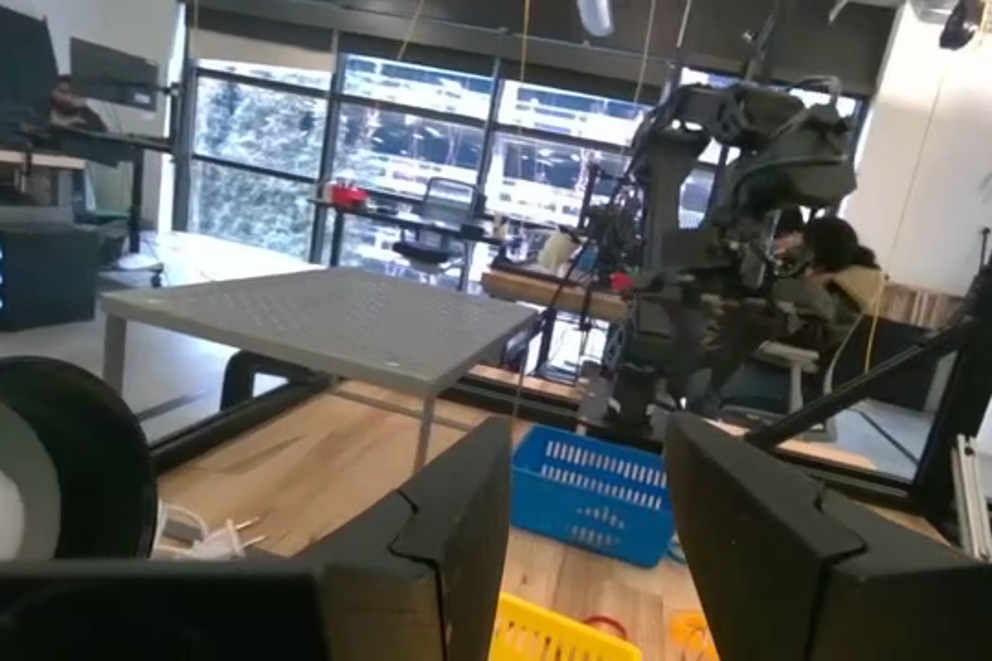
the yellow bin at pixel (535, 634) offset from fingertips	left 1.4 centimetres, down 20.1 centimetres, forward 14.5 centimetres
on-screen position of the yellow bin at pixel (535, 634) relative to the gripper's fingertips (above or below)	below
